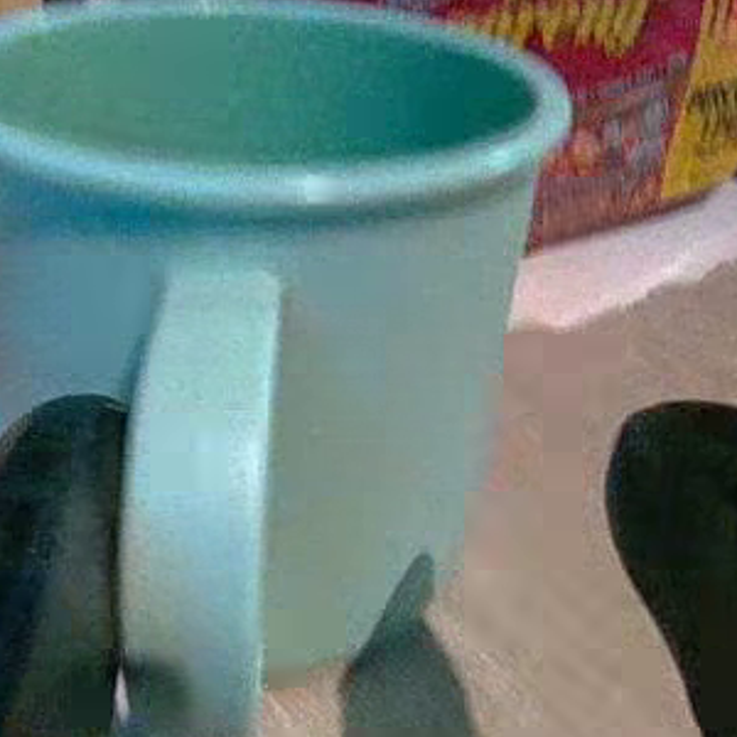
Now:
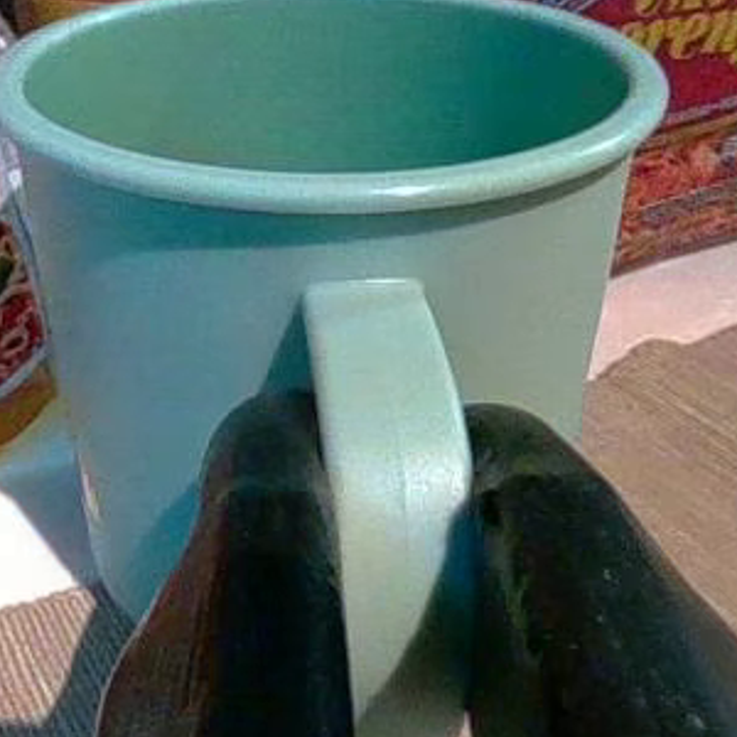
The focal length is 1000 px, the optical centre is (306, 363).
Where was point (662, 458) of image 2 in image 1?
[528, 440]
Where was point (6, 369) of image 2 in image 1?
out of view
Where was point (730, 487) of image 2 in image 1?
[594, 467]
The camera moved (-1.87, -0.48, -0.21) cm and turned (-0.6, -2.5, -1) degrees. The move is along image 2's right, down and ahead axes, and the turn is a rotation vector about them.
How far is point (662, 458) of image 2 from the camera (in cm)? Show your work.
Same point in image 1: (528, 440)
Lens distortion: small
With the camera's turn undone = (528, 440) rotated by (0.6, 2.5, 1) degrees = (573, 435)
Parallax in x = 573 - 662 = -89 px
Pixels from centre = 573 - 306 = 267 px
Depth = (focal length * move right - pixels from centre * move ahead) / parallax = (1000 * (-1.87) - 267 * (-0.21)) / (-89) = (-1870 - (-56.07)) / (-89) = -1813.93 / (-89) = 20.4 cm
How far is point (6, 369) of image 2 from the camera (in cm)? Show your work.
Same point in image 1: out of view, so can't triangulate
Estimated depth: about 18.7 cm
